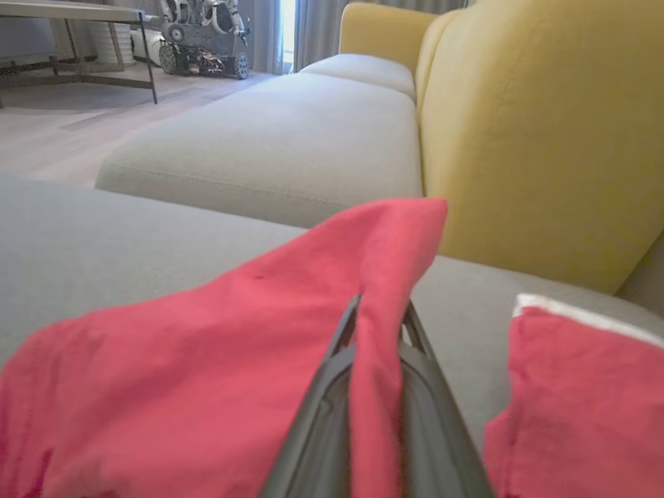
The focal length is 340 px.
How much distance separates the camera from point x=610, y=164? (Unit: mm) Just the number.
378
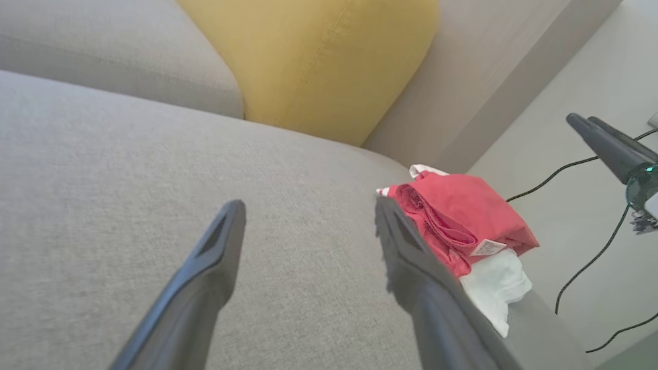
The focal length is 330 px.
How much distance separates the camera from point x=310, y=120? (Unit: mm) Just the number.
656
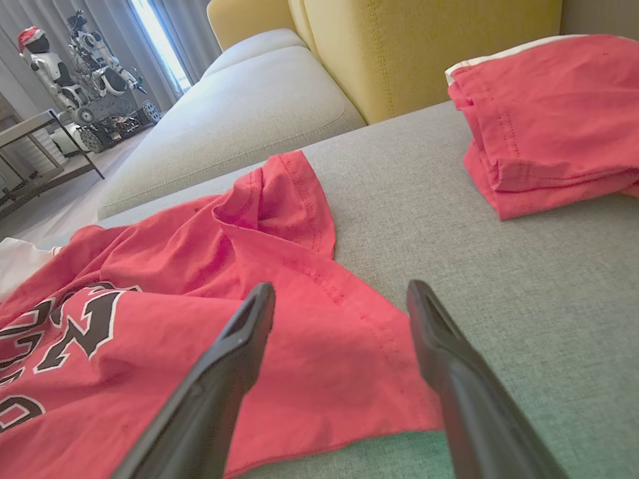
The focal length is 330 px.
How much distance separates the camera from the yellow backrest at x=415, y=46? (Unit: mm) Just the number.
490
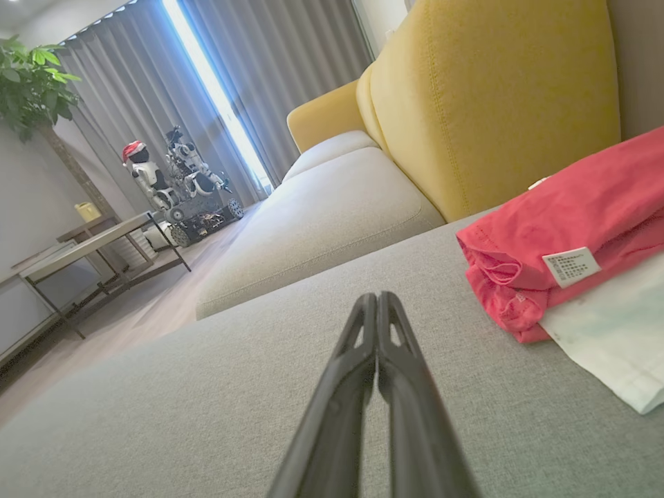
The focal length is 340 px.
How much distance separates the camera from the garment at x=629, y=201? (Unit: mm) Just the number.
189
